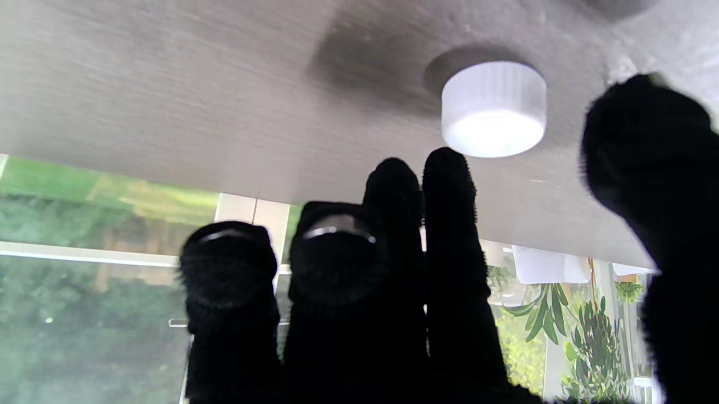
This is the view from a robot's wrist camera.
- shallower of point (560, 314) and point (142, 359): Point (142, 359).
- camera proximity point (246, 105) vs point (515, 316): Point (246, 105).
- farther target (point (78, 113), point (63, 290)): Point (63, 290).
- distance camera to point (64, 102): 14 cm.
